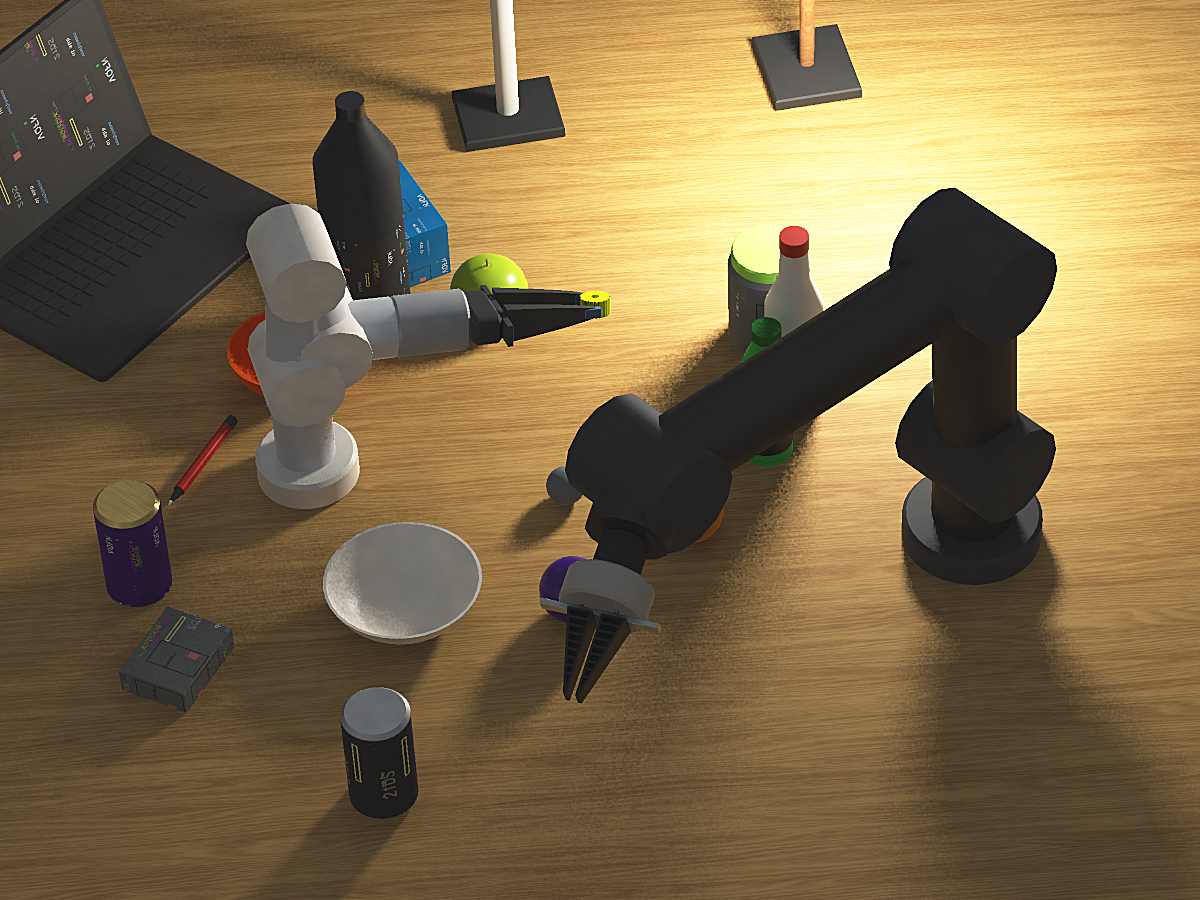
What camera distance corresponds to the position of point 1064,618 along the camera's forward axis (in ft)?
13.35

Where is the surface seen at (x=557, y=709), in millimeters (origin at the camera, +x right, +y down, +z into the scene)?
(-41, 251, 4007)

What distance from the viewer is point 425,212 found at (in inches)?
173.70

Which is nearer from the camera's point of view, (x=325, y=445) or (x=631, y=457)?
(x=631, y=457)

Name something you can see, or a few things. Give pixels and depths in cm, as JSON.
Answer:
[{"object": "bowl", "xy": [402, 582], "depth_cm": 412.6}, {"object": "bottle", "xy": [362, 202], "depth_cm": 421.7}]

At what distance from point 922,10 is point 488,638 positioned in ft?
3.50

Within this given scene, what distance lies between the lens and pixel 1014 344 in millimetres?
3932

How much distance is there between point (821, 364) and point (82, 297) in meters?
0.96

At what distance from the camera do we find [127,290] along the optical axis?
14.530ft

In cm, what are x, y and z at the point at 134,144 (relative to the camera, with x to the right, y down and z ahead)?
(-51.7, -33.9, 459.2)

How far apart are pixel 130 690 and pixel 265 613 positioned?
162mm

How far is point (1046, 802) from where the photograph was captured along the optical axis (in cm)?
390.5

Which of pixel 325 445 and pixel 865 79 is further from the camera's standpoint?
pixel 865 79

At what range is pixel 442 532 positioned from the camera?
13.516 feet

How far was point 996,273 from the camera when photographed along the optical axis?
3802 mm

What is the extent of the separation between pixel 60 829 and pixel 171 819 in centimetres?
10.5

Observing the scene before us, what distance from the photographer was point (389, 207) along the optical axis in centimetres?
424.1

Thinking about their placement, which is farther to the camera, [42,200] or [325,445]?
[42,200]
